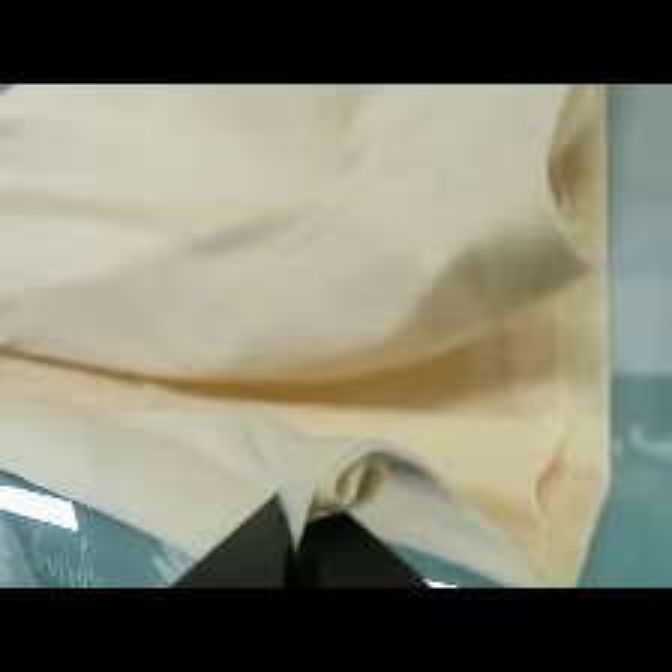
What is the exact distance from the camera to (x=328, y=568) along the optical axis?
0.145 m

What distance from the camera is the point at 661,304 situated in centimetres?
18.6

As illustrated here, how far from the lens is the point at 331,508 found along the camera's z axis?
0.578 ft

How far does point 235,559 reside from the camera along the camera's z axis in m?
0.142

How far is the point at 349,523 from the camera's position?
16.5 centimetres

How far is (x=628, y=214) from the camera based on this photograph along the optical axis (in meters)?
0.185

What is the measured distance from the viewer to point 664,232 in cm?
18.1
